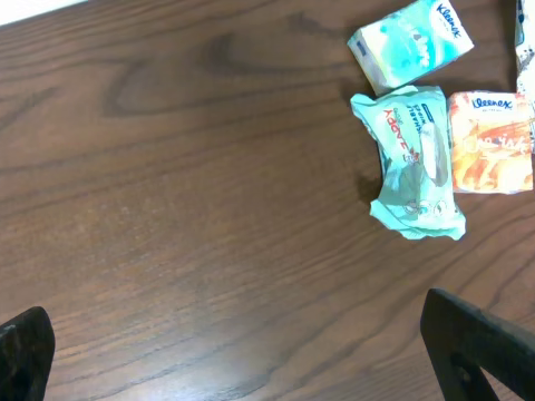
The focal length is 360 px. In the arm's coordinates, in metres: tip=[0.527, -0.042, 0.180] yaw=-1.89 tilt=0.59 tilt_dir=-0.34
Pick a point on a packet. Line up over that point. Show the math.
Packet: pixel (415, 209)
Going straight down, the gripper lands at: (223, 283)
Offset right in the image ≈ 0.131 m
Offset up in the image ≈ 0.053 m
Image right, in the arm's axes = (cos(yaw), sin(yaw)) = (cos(-1.89), sin(-1.89)) = (-0.314, -0.949)
Image up, in the arm's axes = (-sin(yaw), cos(yaw)) = (0.949, -0.314)
Move = offset right · image right + offset up · image up = 0.131 · (-0.314, -0.949) + 0.053 · (0.949, -0.314) = (0.009, -0.141) m
New position = tip + move = (0.527, -0.042) + (0.009, -0.141) = (0.536, -0.183) m
Length of the move = √(0.009² + (-0.141)²) = 0.141 m
Lined up before moving (within 0.02 m)? 0.141 ≥ 0.02, so no
